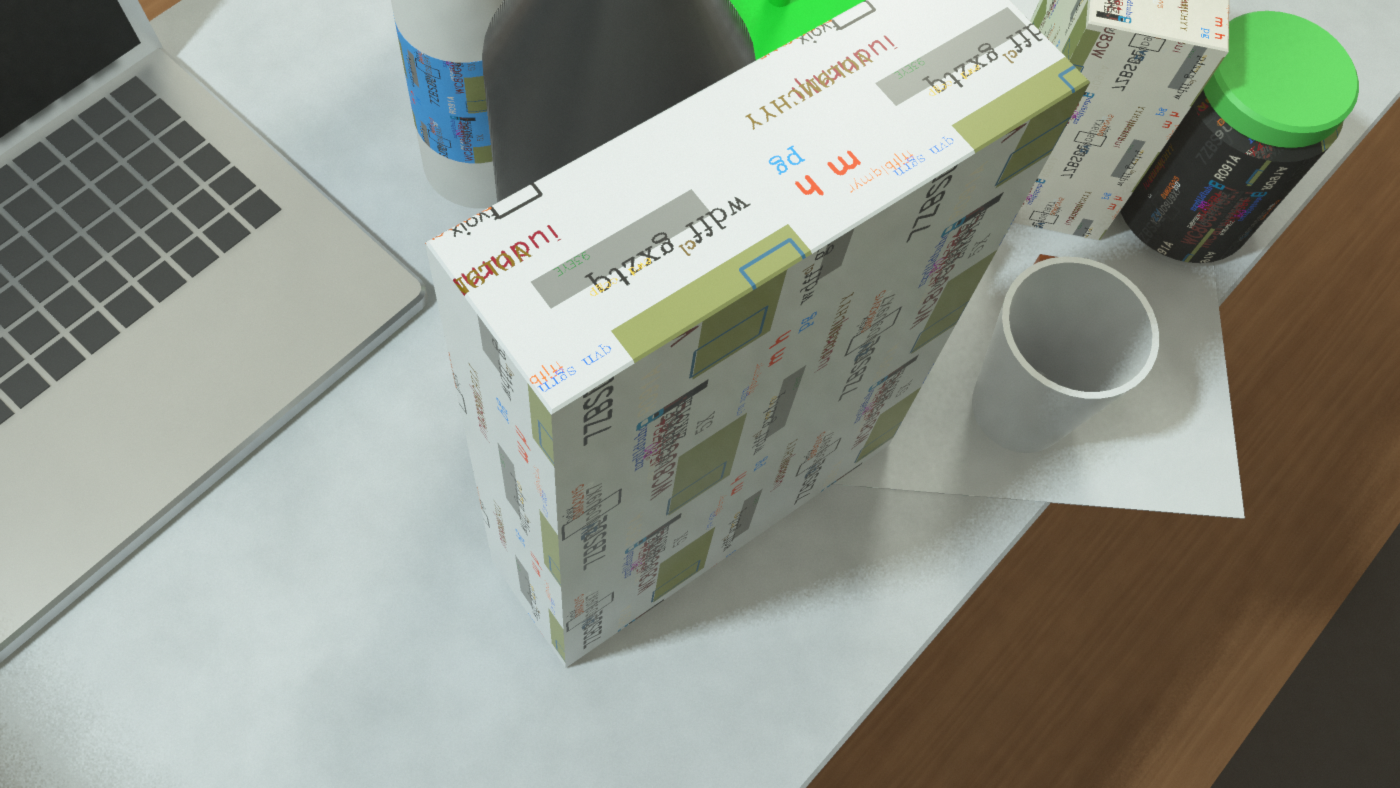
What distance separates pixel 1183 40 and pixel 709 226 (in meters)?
0.301

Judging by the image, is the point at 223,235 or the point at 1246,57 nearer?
the point at 1246,57

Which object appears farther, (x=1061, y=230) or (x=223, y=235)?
(x=1061, y=230)

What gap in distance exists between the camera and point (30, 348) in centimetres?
60.1

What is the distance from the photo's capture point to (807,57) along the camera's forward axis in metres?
0.373

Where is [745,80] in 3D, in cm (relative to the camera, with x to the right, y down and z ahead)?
(1.3, -8.8, 36.8)

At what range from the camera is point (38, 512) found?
1.873 feet

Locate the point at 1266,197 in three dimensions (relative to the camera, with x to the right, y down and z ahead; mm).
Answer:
(268, -93, 624)

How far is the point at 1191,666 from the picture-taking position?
4.393 feet

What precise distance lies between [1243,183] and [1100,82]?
9.3 centimetres

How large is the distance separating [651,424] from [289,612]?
0.271 m

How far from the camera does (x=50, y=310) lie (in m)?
0.610

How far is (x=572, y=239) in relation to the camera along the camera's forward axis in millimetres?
342

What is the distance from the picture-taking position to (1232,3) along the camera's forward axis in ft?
2.504

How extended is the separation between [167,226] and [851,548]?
0.360 m

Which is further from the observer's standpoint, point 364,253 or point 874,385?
point 364,253

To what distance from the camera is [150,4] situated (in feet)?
5.171
